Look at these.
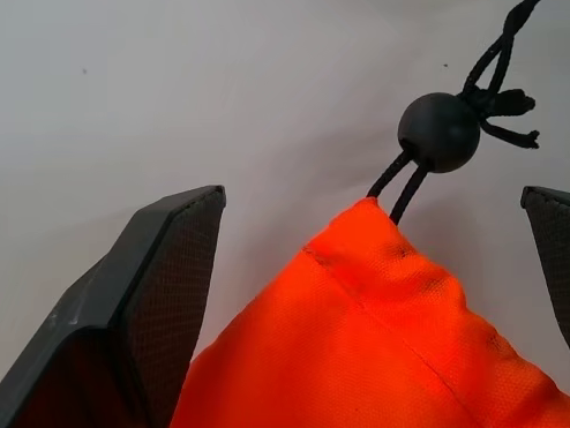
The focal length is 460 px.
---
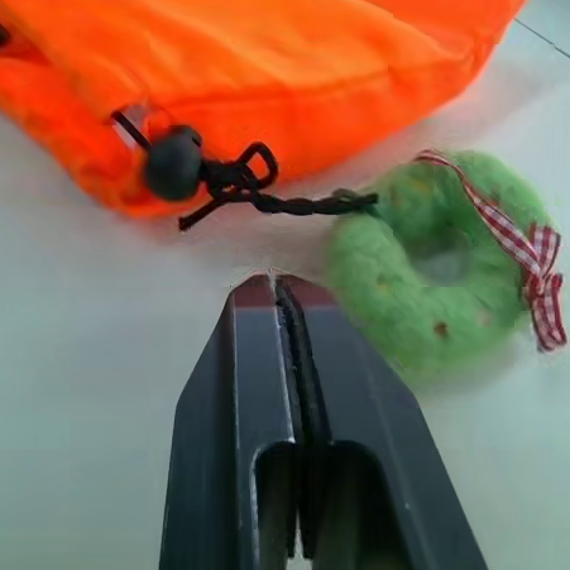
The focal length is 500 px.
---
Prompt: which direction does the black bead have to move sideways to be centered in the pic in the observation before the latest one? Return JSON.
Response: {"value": "left"}

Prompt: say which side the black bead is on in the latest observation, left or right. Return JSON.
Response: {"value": "left"}

